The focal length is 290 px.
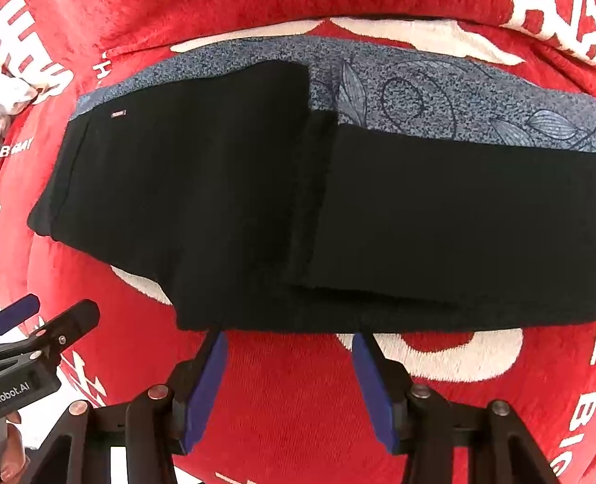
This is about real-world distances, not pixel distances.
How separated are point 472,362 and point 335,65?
0.217 meters

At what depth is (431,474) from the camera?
4.2 cm

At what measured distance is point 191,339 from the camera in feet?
0.591

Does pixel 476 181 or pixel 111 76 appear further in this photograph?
pixel 111 76

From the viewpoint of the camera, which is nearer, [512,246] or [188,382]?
[188,382]

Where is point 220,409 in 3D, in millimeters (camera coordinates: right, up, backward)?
(-58, -125, -183)

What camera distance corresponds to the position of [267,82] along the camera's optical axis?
0.568ft

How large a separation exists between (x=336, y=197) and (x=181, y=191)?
10.0cm

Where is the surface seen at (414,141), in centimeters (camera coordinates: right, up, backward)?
(6.6, 5.7, -14.5)

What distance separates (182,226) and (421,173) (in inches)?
5.68

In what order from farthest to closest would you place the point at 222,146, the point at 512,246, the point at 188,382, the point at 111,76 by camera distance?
1. the point at 111,76
2. the point at 222,146
3. the point at 512,246
4. the point at 188,382

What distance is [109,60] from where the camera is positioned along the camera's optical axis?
297 millimetres

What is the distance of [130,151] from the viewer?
195mm

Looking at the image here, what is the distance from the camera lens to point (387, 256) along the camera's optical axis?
137 mm

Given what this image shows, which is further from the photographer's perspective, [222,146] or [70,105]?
[70,105]

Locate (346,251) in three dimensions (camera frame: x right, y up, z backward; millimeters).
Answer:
(24, -4, -141)

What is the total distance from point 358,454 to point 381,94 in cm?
24.3

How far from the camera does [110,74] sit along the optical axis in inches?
11.83

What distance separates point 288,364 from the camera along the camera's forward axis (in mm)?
178

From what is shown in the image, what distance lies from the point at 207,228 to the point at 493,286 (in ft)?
0.539

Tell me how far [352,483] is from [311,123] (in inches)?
10.04

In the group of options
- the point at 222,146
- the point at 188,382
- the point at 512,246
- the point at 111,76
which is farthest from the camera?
the point at 111,76

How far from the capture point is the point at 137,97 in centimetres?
20.5
